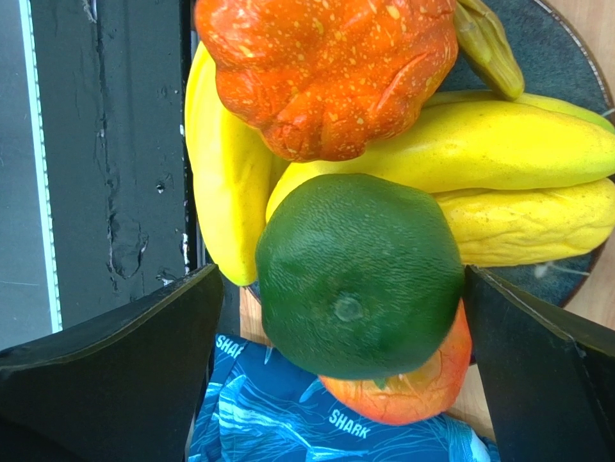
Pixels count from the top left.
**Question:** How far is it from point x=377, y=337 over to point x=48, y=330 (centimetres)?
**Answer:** 33.0 centimetres.

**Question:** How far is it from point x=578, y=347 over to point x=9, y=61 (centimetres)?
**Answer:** 38.7 centimetres.

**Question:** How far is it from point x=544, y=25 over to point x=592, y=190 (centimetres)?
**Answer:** 8.2 centimetres.

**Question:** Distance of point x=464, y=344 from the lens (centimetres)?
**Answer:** 17.2 centimetres.

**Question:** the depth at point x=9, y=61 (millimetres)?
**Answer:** 315 millimetres.

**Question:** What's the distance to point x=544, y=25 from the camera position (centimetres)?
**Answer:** 17.7 centimetres.

